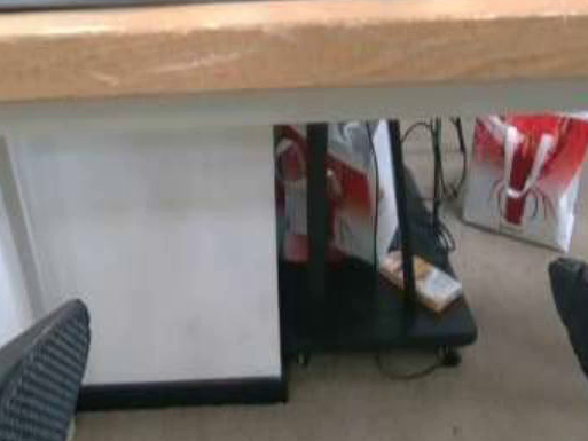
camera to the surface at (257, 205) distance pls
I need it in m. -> 0.971
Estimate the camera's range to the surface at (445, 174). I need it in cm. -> 184.0
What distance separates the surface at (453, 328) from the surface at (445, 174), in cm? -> 74.0
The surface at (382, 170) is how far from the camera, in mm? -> 1138
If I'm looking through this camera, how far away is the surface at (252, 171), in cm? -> 94.8
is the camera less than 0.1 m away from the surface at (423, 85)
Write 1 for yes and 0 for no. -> 0
